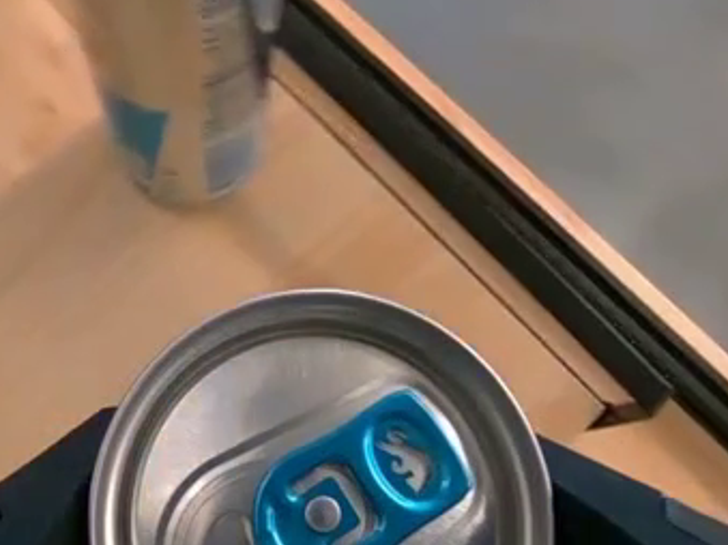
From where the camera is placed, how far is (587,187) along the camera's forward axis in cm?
145.1

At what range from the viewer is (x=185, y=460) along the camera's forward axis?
0.250ft

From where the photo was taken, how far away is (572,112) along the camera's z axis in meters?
1.50

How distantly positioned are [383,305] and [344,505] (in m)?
0.02

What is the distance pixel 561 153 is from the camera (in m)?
1.47

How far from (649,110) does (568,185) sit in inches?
10.09

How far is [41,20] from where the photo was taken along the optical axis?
41.9 centimetres

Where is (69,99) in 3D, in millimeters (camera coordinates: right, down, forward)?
(-179, -106, 405)

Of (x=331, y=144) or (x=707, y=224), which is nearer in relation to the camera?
(x=331, y=144)

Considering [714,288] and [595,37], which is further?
[595,37]

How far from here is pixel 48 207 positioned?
0.23m

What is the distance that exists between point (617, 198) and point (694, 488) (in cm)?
112.9

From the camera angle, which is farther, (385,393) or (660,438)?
(660,438)

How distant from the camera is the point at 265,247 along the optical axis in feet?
0.80

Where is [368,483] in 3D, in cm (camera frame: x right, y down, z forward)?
(0.0, 2.3, 7.5)

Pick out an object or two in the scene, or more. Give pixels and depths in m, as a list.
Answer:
- held can [321, 494]: 0.076 m

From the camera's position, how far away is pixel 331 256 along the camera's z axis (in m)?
0.25

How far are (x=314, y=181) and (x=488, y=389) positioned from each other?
18.2 cm
